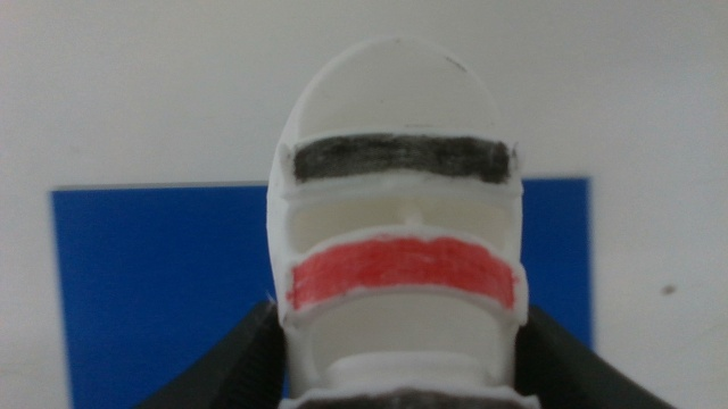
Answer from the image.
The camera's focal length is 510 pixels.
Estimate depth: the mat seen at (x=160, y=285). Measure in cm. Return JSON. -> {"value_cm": 19}
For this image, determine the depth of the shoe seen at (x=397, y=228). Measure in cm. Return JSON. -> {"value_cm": 9}
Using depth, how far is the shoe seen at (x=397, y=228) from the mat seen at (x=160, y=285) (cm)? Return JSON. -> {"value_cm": 13}
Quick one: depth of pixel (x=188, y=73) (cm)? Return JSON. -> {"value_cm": 19}
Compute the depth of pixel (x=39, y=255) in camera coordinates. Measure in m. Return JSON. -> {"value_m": 0.19}
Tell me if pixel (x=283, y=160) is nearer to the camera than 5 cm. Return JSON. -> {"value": false}
